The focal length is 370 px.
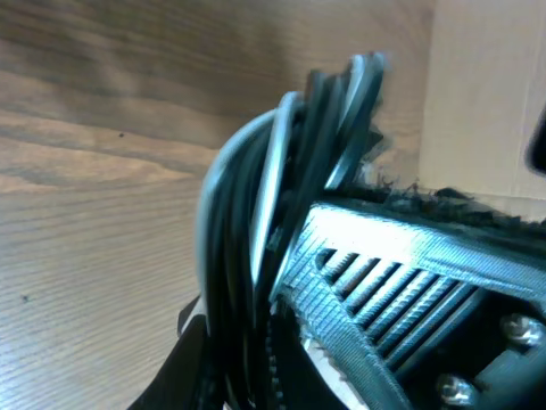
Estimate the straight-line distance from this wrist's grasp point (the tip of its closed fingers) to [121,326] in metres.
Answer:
0.17

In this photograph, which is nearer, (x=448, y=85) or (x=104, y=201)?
(x=104, y=201)

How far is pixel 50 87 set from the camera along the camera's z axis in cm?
17.8

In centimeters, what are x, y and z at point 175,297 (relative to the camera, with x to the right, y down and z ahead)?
(-7.3, 6.9, 27.0)

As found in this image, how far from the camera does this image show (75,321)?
8.10 inches

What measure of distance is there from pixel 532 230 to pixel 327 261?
4.8 centimetres

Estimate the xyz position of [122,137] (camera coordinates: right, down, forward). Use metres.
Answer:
(-0.092, -0.041, 0.217)

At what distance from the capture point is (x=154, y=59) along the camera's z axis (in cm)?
22.9

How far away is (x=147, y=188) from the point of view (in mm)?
237

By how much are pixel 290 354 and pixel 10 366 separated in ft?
0.62

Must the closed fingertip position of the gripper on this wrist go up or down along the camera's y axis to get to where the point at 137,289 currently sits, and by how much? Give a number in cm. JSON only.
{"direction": "down", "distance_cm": 2.3}

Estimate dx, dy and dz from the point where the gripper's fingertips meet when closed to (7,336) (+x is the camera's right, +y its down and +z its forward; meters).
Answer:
(-0.126, 0.033, 0.081)

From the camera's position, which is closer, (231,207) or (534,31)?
(231,207)

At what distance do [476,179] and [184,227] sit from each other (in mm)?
664

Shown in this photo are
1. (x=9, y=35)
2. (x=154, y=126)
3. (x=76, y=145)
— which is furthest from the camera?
(x=154, y=126)

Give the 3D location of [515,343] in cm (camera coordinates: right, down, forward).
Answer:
(5.7, 3.3, 9.2)

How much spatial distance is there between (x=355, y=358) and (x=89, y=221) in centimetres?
17.3

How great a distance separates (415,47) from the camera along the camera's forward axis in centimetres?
68.4

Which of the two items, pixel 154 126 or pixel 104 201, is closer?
pixel 104 201

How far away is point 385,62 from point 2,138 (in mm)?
534

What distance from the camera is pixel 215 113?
0.28 m

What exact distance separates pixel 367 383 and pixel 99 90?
195mm

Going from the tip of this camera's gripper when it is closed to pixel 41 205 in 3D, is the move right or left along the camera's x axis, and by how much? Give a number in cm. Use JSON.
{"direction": "left", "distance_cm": 11.1}

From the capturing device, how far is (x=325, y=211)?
0.262 feet

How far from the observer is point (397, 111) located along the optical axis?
25.43 inches

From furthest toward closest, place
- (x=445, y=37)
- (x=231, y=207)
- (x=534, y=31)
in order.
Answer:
(x=445, y=37)
(x=534, y=31)
(x=231, y=207)

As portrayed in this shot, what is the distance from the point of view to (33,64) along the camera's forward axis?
0.559 ft
